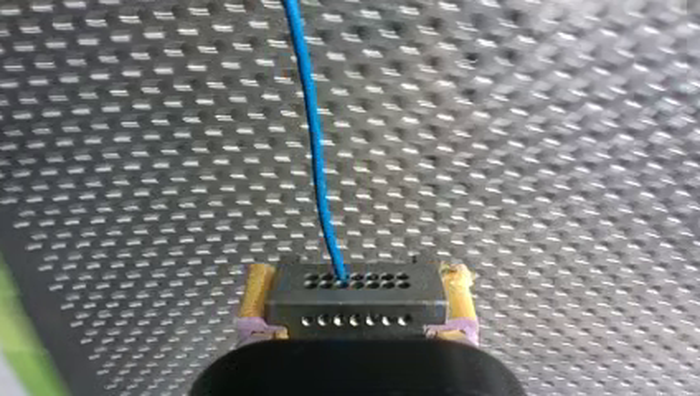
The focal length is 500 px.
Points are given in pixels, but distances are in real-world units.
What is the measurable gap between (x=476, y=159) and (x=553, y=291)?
0.397 feet

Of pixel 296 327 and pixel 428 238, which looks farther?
pixel 428 238

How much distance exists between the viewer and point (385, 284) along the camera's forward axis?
0.12m

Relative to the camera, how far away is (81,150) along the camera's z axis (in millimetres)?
323

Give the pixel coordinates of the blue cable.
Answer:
(314, 124)

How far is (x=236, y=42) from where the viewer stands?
27.4 centimetres

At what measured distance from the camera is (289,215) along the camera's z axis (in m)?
0.33

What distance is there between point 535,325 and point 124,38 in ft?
1.09

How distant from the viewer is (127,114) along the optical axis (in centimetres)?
30.3

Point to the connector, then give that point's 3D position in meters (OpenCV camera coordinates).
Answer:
[355,301], at (0.001, 0.020, 0.113)

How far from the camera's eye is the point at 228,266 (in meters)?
0.36

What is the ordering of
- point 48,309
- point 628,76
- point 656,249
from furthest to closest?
point 48,309
point 656,249
point 628,76

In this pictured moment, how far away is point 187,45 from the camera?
0.28 m

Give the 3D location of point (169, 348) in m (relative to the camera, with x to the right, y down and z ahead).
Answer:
(-0.153, 0.115, 0.418)

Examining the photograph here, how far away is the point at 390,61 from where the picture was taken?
27.2cm

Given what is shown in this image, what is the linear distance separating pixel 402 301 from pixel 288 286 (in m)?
0.03

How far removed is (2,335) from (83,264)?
131 mm

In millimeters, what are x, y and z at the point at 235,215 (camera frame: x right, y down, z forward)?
(-79, 2, 337)

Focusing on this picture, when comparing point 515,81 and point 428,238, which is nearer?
point 515,81
